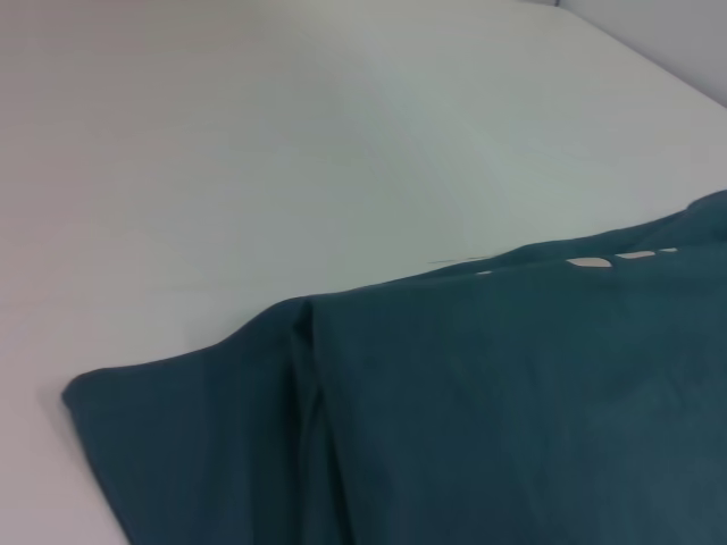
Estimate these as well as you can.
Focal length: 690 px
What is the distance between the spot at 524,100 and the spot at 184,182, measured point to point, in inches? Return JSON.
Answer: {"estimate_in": 17.3}
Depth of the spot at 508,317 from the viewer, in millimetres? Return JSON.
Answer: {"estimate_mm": 359}
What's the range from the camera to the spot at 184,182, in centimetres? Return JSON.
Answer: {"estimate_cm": 46.9}
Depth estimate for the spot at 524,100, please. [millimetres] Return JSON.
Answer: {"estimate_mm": 764}
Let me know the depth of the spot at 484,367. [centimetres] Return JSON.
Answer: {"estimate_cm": 32.8}
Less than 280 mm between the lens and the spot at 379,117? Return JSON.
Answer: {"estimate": false}
